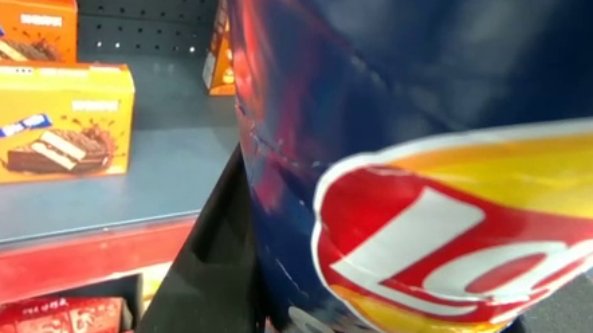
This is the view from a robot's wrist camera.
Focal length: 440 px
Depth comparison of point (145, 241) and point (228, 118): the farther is point (228, 118).
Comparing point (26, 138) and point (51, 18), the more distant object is point (51, 18).
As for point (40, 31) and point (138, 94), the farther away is point (138, 94).
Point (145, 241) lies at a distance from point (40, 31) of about 24.0 cm.
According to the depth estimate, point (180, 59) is 61.2 cm from the camera.
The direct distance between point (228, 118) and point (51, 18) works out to 21.2 cm.
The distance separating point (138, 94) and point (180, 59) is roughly 9.9 cm.
